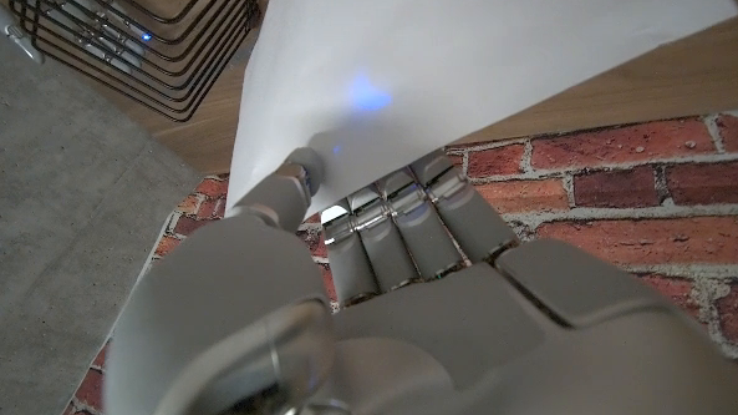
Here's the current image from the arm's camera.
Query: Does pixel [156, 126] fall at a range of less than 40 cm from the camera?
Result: no
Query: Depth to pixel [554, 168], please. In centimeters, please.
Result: 41.6
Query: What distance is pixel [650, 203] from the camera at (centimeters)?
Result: 35.0
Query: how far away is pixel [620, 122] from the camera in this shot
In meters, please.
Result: 0.404
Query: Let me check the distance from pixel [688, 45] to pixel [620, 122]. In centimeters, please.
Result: 10.2
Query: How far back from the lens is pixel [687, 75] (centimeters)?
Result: 34.0
